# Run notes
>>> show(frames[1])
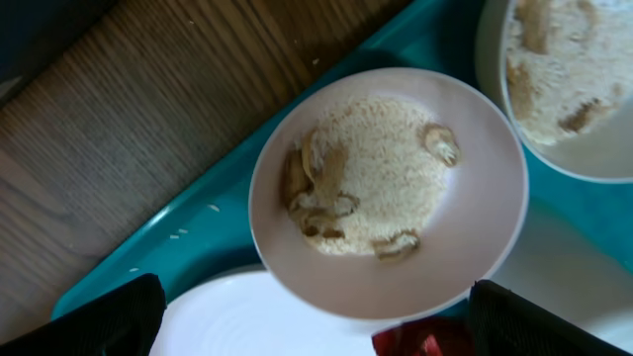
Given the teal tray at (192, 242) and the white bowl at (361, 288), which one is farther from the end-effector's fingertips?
the teal tray
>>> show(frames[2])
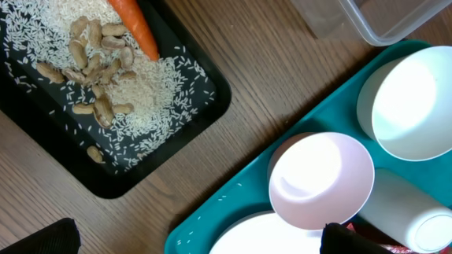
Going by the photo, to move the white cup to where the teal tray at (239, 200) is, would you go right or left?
left
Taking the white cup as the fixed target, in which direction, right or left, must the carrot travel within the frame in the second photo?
right
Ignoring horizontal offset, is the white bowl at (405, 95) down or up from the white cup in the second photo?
up
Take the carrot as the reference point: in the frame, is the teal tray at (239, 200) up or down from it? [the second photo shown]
down
